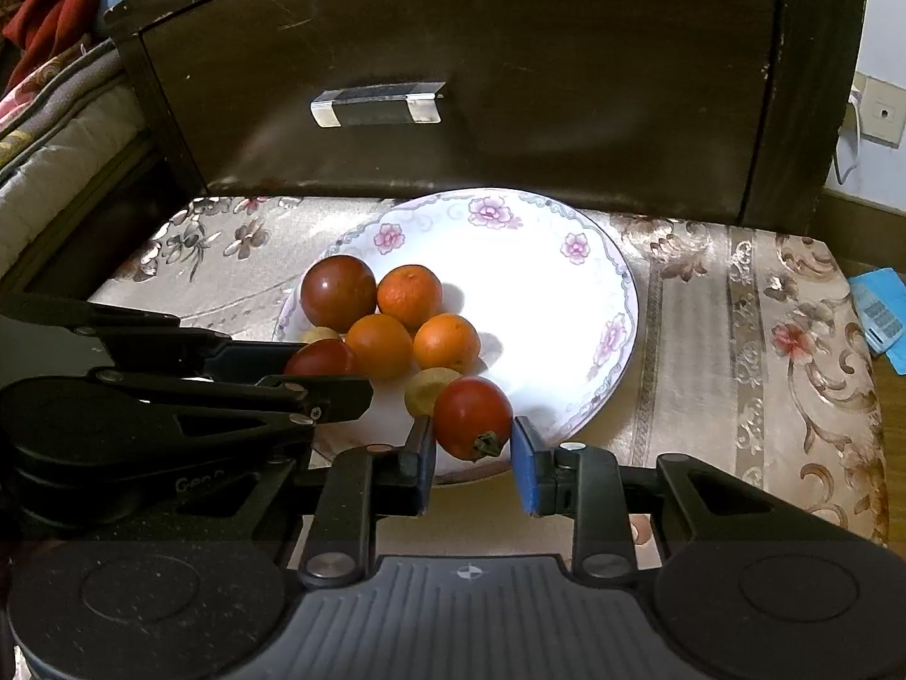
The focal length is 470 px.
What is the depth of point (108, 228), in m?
0.349
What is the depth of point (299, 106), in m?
0.292
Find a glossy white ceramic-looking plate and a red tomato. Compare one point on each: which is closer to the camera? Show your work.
Glossy white ceramic-looking plate: at (545, 287), depth ~ 24.6 cm
Red tomato: at (471, 414), depth ~ 13.6 cm
Comparison: 13.6 < 24.6
Closer to the camera: red tomato
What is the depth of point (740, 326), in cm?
21.7
